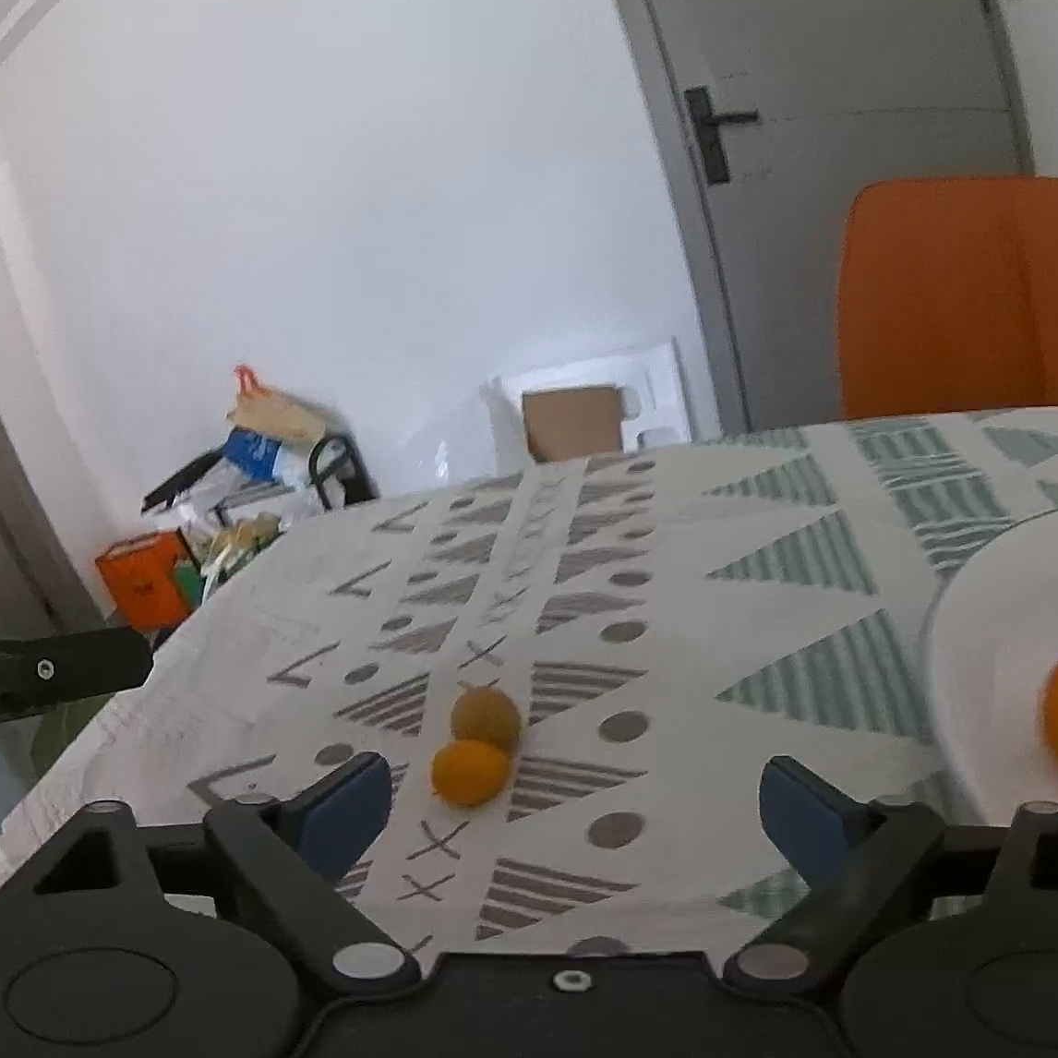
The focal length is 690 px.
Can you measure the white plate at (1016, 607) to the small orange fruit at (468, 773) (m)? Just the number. 0.202
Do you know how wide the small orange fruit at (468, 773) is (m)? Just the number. 0.027
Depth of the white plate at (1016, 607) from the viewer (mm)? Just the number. 206
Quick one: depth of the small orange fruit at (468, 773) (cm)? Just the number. 23.3
